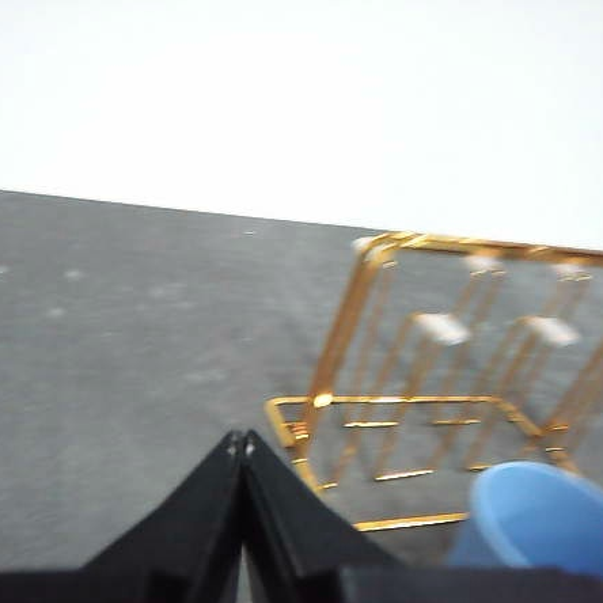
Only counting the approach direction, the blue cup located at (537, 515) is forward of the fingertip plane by 5.7 inches.
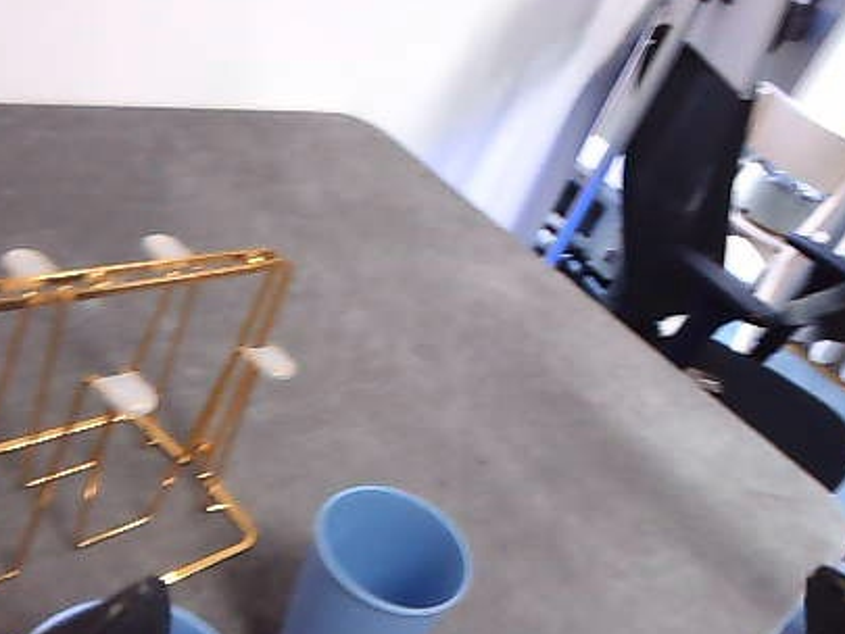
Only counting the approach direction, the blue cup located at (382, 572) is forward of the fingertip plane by 13.1 inches.
